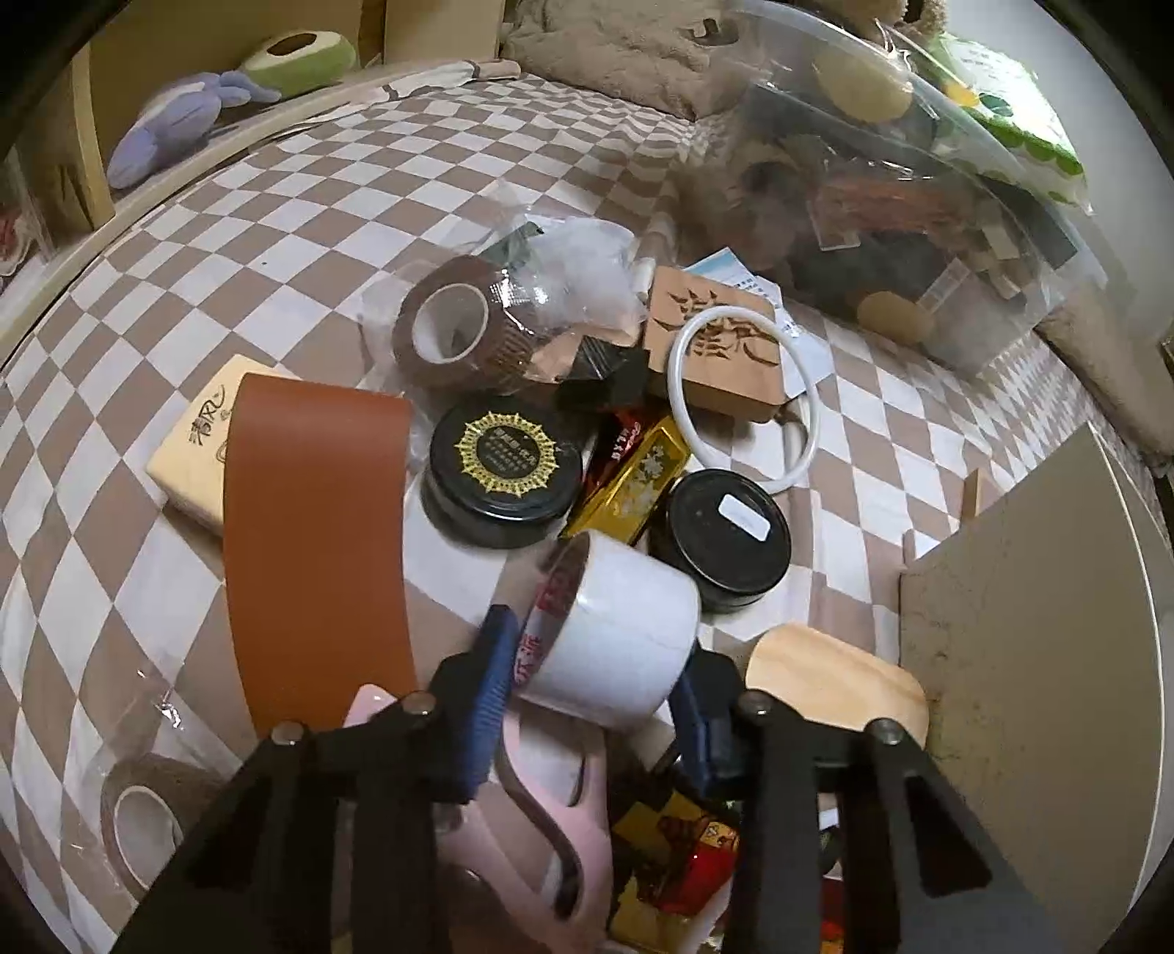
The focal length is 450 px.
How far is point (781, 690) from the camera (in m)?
0.112
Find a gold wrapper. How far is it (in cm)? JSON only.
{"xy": [621, 505], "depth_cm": 14.0}
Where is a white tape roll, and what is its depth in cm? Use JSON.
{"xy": [613, 621], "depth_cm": 9.4}
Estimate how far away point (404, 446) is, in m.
0.100
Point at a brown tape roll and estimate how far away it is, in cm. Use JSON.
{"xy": [315, 455], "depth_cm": 8.7}
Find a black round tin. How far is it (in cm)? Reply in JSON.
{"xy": [503, 475], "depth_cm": 13.2}
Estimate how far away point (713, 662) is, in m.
0.098
